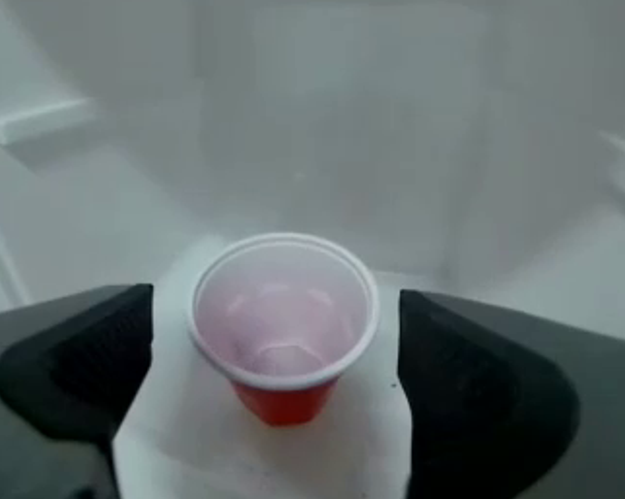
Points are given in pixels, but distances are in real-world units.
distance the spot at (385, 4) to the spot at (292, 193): 23.4 cm
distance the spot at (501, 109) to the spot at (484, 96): 2.4 cm
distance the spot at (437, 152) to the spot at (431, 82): 7.4 cm
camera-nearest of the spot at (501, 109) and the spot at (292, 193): the spot at (501, 109)
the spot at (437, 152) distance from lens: 29.1 cm
